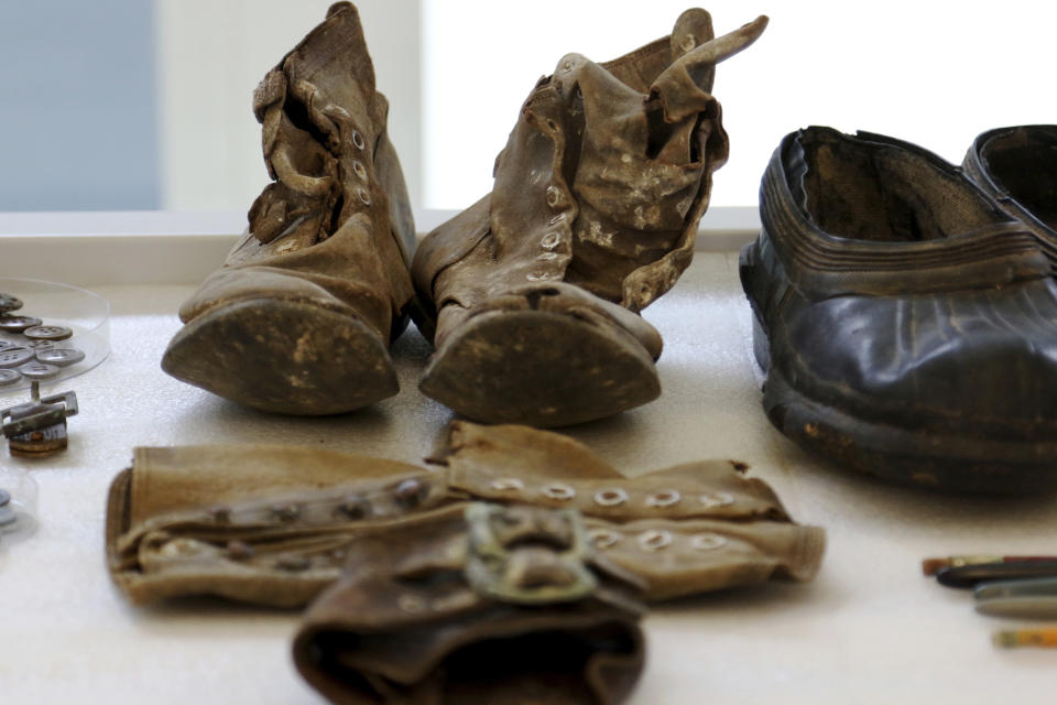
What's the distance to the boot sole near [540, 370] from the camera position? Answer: 35.5 inches
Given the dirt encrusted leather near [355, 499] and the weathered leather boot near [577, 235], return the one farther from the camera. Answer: the weathered leather boot
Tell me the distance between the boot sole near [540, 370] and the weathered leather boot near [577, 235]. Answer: 5.3 inches
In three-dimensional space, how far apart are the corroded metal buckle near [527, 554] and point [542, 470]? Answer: 5.9 inches
